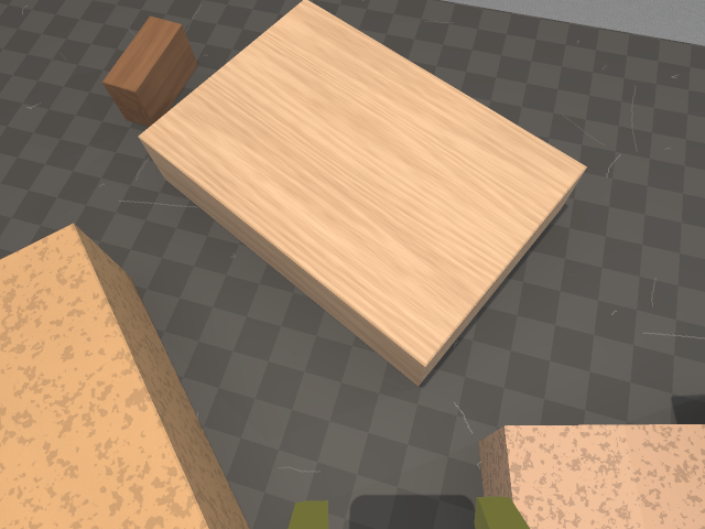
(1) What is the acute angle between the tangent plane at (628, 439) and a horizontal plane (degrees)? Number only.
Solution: 0
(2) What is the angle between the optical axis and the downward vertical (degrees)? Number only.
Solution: 24
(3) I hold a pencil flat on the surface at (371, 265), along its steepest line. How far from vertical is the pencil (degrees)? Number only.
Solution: 90
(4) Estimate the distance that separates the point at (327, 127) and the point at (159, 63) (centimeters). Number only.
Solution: 12.0
